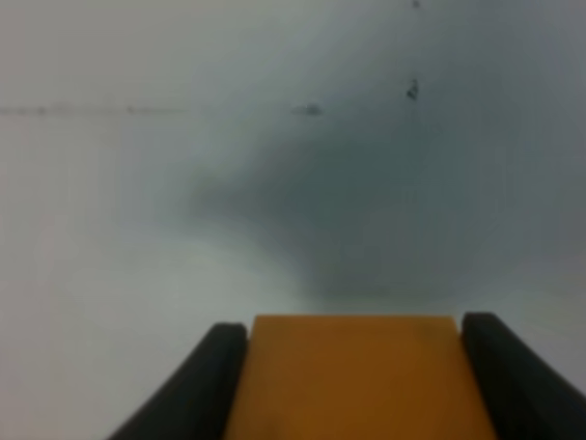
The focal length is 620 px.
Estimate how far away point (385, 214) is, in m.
0.184
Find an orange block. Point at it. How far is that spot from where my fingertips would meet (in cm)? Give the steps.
Where the fingertips would meet: at (345, 355), depth ≈ 12.0 cm
Orange block: at (325, 378), depth ≈ 10.4 cm
Forward = object depth − fingertip depth = 10.4 − 12.0 = -1.6 cm
Right of the fingertips ≈ -0.4 cm
Down from the fingertips ≈ 0.0 cm
Distance = √(forward² + right² + down²) = √((-1.6)² + (-0.4)² + 0.0²) = 1.6 cm
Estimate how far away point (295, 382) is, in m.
0.104
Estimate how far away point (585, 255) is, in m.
0.184
